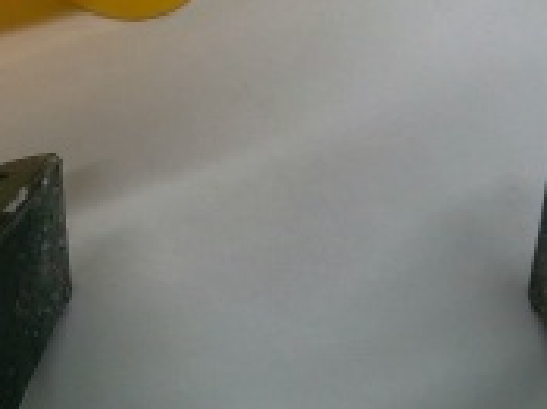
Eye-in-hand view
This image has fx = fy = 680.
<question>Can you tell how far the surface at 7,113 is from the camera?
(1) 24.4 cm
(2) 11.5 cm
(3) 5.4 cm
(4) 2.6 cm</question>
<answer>2</answer>
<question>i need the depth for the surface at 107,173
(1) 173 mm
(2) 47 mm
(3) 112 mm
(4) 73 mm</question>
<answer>3</answer>
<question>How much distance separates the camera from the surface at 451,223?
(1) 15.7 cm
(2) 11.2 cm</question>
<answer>2</answer>
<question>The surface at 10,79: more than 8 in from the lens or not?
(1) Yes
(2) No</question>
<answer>2</answer>
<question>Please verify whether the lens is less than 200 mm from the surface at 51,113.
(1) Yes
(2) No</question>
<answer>1</answer>
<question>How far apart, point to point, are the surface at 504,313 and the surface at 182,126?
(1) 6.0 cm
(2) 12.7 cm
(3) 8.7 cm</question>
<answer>1</answer>
